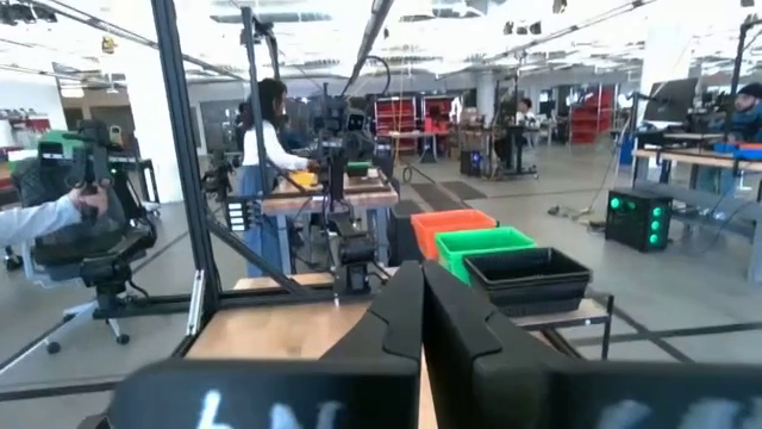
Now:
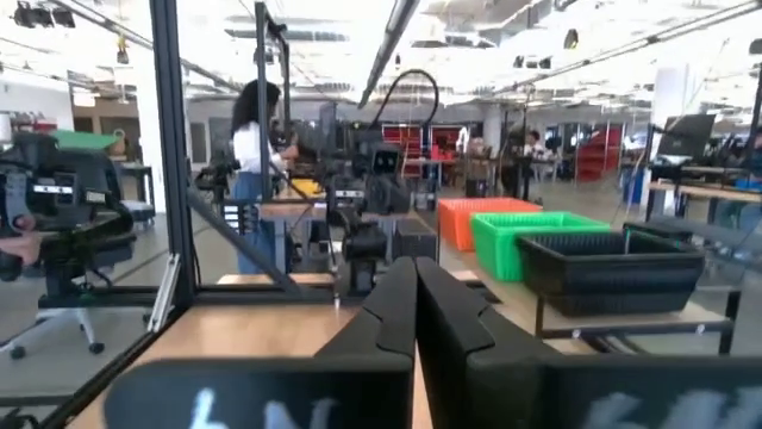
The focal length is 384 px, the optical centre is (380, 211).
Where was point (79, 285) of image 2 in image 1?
[122, 299]
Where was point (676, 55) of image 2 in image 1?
[665, 15]
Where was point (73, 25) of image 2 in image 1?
[55, 20]
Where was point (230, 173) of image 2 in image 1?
[231, 171]
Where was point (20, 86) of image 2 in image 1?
[9, 83]
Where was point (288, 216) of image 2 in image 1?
[288, 210]
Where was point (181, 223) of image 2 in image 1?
[203, 243]
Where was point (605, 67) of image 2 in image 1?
[595, 29]
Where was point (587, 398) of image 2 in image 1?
on the gripper
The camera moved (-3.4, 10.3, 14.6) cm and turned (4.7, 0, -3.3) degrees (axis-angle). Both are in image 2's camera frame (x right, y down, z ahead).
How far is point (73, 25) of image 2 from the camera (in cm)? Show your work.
Same point in image 1: (55, 20)
Lens distortion: small
Without the rotation = (55, 20) rotated by (-4.7, 0, 3.3) degrees = (78, 40)
Disparity in y = 40 - 25 = 15 px
Pixels from centre = 40 - 211 = -171 px
Depth = (focal length * move down - pixels from centre * move ahead) / disparity = (384 * 10.3 - (-171) * 14.6) / 15 = (3955.2 - (-2496.6)) / 15 = 6451.8 / 15 = 430.1 cm
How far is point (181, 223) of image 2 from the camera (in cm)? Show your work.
Same point in image 1: (203, 243)
Lens distortion: small
Without the rotation = (203, 243) rotated by (-4.7, 0, 3.3) degrees = (199, 265)
Disparity in y = 265 - 223 = 42 px
Pixels from centre = 265 - 211 = 54 px
Depth = (focal length * move down - pixels from centre * move ahead) / disparity = (384 * 10.3 - 54 * 14.6) / 42 = (3955.2 - 788.4) / 42 = 3166.8 / 42 = 75.4 cm
